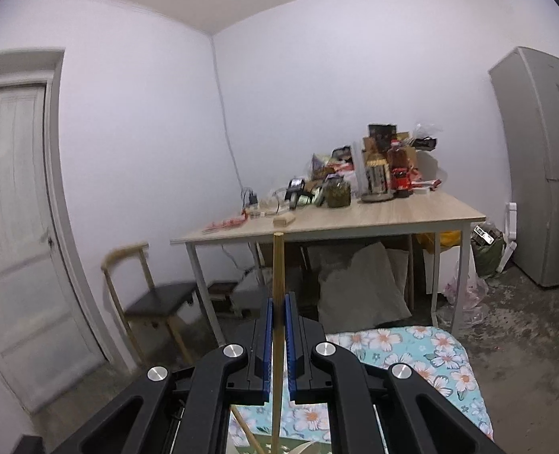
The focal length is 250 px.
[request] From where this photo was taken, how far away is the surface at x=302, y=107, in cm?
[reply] 195.1 cm
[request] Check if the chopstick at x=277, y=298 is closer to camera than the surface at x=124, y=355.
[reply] Yes
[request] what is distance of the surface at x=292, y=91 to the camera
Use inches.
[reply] 76.7 in
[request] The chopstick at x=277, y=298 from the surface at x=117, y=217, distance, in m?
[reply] 1.469 m
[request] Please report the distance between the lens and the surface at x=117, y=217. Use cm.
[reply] 122.7 cm
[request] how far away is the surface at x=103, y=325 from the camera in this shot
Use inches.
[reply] 42.4 in
